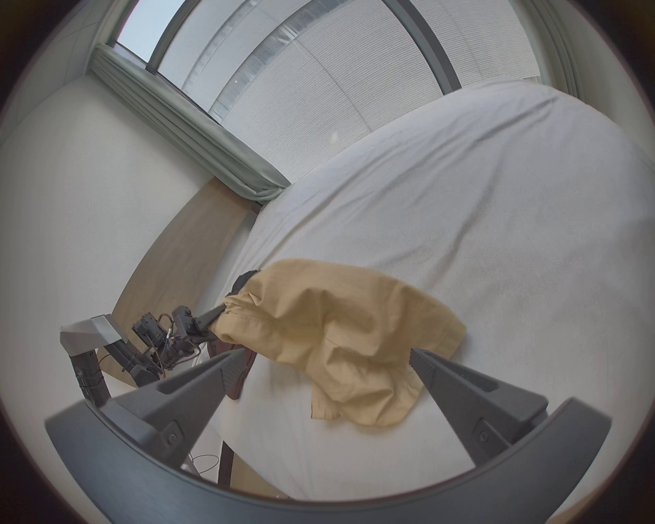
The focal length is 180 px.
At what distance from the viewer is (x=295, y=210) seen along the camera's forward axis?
0.836 meters

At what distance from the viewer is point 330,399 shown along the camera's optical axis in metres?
0.232

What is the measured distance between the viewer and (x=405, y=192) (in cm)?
40.5

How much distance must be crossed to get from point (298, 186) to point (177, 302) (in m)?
0.987

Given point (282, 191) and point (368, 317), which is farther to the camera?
point (282, 191)

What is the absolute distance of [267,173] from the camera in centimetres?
119.5

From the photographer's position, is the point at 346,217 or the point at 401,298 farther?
the point at 346,217

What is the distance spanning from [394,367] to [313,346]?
14.1 cm

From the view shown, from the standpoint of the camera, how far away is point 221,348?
48.4cm

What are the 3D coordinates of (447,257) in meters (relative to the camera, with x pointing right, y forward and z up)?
(0.197, 0.255, 0.008)

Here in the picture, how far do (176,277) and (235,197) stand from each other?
757 mm

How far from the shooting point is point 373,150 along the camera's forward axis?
2.271ft

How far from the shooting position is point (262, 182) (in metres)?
1.224

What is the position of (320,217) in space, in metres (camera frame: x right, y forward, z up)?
(-0.023, 0.616, 0.159)

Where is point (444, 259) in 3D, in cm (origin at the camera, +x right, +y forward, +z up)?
(19.1, 25.8, 0.4)

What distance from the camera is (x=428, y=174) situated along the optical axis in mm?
385

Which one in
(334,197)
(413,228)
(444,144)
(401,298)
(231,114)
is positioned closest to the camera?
(401,298)

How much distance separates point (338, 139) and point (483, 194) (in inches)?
43.07

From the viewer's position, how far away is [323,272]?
0.265m

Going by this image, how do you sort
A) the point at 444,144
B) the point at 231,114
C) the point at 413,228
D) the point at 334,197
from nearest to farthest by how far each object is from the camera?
the point at 413,228 → the point at 444,144 → the point at 334,197 → the point at 231,114

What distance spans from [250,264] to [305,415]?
2.327 feet

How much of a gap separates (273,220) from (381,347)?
3.118 feet

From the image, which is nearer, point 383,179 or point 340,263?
point 340,263
